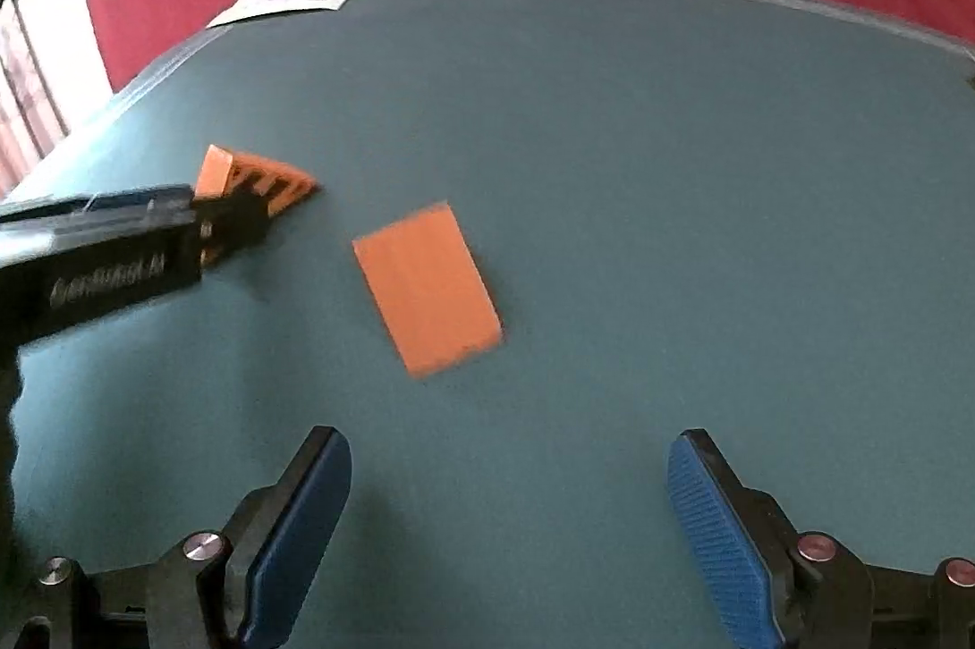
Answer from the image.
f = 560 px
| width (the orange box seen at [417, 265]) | 0.029 m. |
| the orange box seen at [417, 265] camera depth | 0.150 m. |
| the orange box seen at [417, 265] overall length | 0.042 m. |
